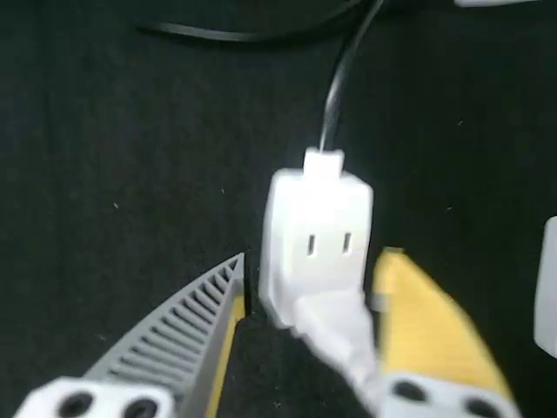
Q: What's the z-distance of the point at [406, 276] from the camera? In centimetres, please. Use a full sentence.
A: The z-distance from the camera to the point at [406, 276] is 10.9cm.
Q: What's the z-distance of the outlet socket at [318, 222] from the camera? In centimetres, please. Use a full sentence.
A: The z-distance from the camera to the outlet socket at [318, 222] is 11.6cm.
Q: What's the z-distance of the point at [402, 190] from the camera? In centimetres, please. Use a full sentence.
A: The z-distance from the camera to the point at [402, 190] is 14.9cm.
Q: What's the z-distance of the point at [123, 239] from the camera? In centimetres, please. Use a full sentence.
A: The z-distance from the camera to the point at [123, 239] is 15.6cm.
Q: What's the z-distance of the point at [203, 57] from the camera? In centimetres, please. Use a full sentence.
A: The z-distance from the camera to the point at [203, 57] is 15.8cm.
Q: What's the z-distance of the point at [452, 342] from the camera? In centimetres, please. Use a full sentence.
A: The z-distance from the camera to the point at [452, 342] is 8.7cm.
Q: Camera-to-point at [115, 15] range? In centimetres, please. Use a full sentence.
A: Along the camera's viewing axis, the point at [115, 15] is 16.2cm out.
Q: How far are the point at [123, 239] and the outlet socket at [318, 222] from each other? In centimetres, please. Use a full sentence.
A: Going straight from the point at [123, 239] to the outlet socket at [318, 222] covers 8.3cm.
